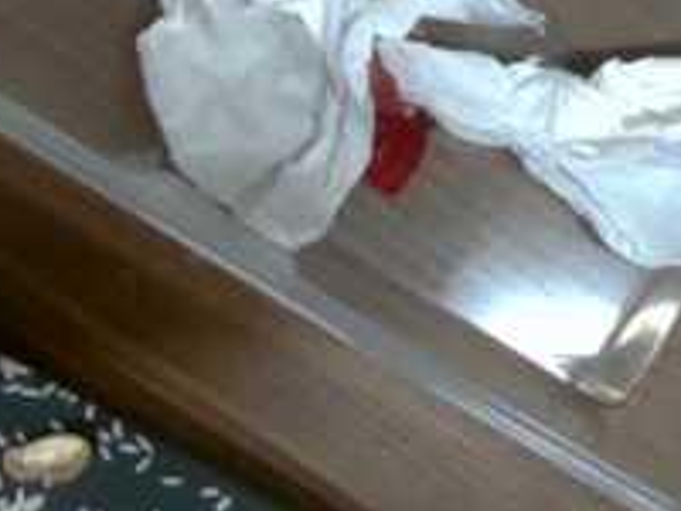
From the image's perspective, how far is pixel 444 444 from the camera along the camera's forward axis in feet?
1.183

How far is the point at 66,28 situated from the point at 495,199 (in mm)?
144

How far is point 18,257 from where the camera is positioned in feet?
1.158

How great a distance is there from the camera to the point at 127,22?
0.350m

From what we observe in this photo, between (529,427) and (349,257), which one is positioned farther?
(349,257)

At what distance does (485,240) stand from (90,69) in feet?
0.441

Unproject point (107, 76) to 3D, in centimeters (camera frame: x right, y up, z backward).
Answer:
(-7.1, 5.5, -35.1)

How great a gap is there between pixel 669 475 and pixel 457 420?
7.4 centimetres

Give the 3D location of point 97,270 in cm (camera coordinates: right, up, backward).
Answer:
(-7.5, -0.5, -35.4)

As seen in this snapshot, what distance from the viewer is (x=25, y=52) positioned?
0.350m

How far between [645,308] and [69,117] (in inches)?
7.62

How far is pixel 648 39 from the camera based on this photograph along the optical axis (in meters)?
0.353

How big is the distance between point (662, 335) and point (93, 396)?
184mm

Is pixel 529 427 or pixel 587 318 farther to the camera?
pixel 587 318

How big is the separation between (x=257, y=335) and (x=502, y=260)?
82 mm

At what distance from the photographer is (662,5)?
352 millimetres

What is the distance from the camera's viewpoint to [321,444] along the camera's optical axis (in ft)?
1.179

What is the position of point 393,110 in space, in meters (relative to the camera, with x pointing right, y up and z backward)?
(0.016, 0.041, -0.315)

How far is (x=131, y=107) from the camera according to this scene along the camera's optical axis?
352 millimetres

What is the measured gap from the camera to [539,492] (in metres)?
0.362
